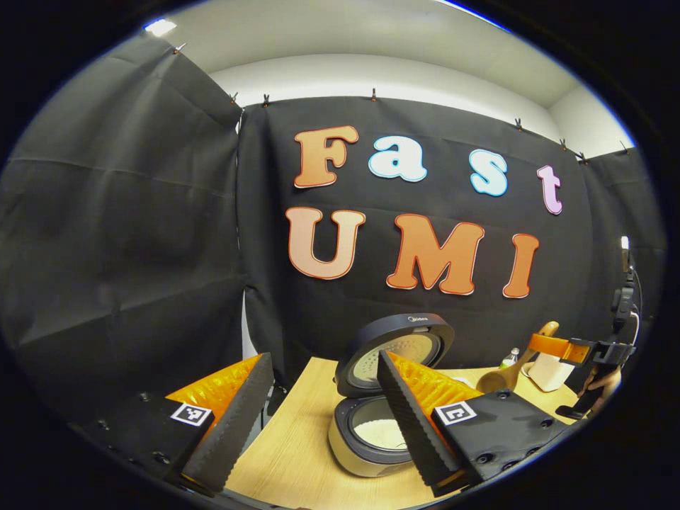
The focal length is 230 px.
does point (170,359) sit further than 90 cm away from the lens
No

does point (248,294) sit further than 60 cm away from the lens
Yes

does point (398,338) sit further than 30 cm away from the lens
Yes

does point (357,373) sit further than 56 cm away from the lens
No

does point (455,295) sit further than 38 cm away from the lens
Yes

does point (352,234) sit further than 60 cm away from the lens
Yes

